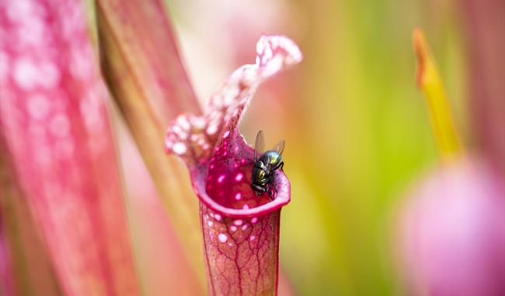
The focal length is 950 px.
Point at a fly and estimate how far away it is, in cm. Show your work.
Position in the image: (266, 165)
Endpoints: (261, 194), (262, 132)
Apparent span = √((262 − 261)² + (194 − 132)²) = 62 px
Real span ≈ 1.0 cm
Depth = focal length × real span / apparent span = 950 × 1.0 / 62 = 15.3 cm
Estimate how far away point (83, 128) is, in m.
0.170
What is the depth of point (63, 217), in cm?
17.0
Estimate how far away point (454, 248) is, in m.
0.194
